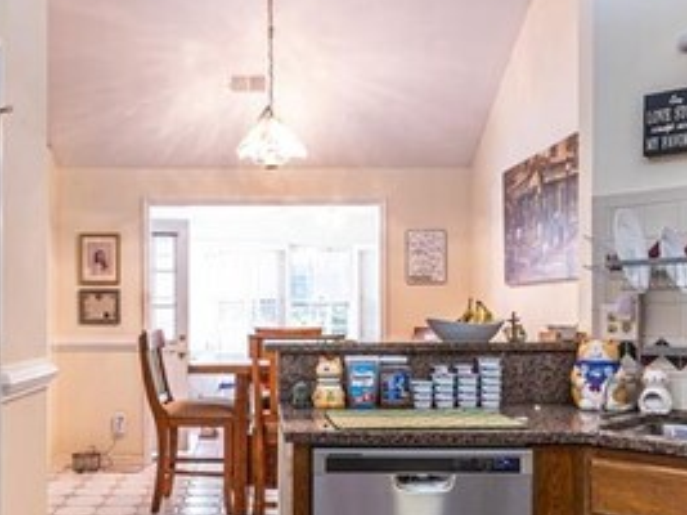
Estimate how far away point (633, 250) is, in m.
2.383
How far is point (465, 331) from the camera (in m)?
2.615
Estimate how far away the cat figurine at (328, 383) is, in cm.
240.2
